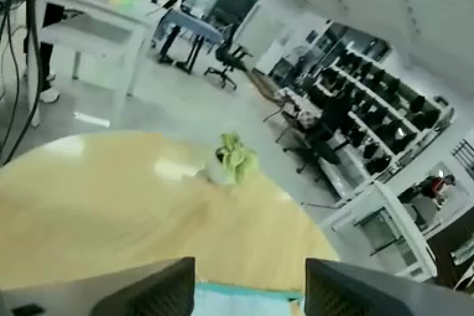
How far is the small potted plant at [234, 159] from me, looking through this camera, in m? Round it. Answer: Approx. 0.26 m
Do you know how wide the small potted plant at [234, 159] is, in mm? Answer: Approx. 75 mm
